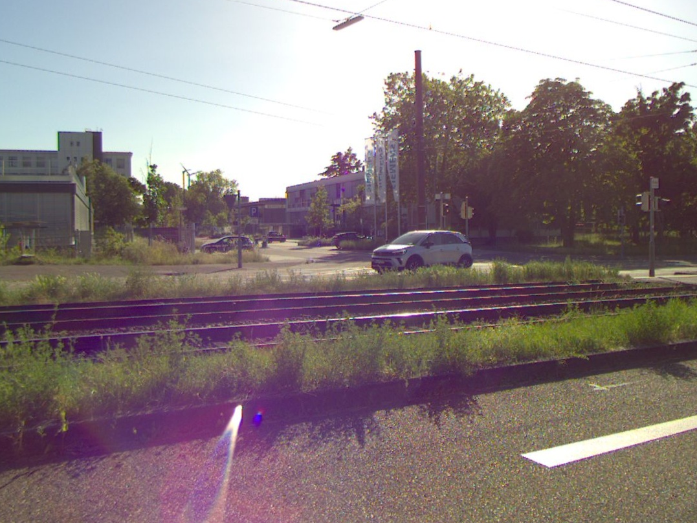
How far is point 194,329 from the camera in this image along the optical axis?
861cm

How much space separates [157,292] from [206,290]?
0.97m

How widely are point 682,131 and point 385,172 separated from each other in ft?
84.9

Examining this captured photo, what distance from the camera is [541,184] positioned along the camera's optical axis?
149 ft

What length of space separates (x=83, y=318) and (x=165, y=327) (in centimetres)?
175

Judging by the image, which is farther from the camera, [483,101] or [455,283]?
[483,101]

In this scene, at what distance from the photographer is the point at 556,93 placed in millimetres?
48035

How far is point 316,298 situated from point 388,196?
51089mm

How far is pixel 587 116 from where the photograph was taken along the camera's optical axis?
46.8 m

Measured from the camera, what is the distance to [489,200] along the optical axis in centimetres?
5015

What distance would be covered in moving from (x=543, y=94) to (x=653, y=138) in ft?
28.9

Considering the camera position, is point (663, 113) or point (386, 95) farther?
point (386, 95)

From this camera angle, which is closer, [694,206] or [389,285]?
[389,285]

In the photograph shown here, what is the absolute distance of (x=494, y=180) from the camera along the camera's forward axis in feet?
161

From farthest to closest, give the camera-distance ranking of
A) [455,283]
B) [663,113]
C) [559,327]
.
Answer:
[663,113]
[455,283]
[559,327]

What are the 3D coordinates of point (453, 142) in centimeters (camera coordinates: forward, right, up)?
(5941, 976, 1068)

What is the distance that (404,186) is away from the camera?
6198 cm

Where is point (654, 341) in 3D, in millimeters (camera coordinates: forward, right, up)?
(7641, 3561, -889)

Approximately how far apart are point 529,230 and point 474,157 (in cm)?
923

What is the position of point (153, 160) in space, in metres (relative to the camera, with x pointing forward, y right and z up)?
(32.00, -9.98, 4.99)

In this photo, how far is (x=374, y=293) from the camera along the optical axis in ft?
46.1

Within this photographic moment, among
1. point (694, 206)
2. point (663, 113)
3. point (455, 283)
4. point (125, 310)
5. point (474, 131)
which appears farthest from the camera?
point (474, 131)

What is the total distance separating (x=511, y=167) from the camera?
49.2 meters
